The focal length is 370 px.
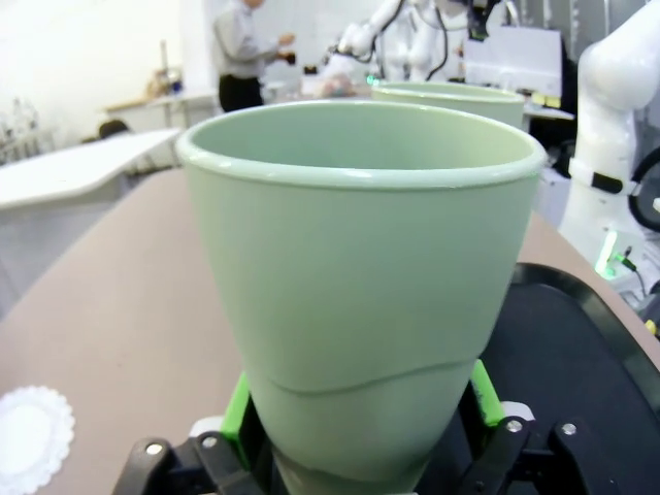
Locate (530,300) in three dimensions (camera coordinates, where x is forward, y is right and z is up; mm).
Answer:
(273, 163, -37)

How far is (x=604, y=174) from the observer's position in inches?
18.21

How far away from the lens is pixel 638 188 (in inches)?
18.12

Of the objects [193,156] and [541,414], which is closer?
[193,156]

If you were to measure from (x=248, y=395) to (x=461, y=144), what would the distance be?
0.358 feet

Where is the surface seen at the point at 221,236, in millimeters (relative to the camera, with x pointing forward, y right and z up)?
(71, -21, 3)

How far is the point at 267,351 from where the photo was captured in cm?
8.3

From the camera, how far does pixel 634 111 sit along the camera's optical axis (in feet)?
1.352

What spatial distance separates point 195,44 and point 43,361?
135.57 inches

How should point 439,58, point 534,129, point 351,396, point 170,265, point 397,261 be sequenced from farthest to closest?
1. point 534,129
2. point 439,58
3. point 170,265
4. point 351,396
5. point 397,261

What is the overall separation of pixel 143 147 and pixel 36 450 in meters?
0.978

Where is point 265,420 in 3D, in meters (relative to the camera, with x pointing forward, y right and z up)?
(0.111, -0.020, -0.052)

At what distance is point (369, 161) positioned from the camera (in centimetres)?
12.6

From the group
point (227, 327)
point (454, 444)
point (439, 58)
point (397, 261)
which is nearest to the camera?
point (397, 261)

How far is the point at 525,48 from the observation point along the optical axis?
1631mm

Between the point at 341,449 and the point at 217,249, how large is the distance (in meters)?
0.067

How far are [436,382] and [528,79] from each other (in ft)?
7.095

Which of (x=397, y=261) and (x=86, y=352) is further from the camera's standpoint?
(x=86, y=352)

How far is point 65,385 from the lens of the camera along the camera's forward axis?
0.695ft

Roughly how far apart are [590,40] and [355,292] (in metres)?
4.136

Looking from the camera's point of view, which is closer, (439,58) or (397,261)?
(397,261)

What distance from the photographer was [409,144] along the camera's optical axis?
4.74 inches

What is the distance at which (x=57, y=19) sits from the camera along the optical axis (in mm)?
3152
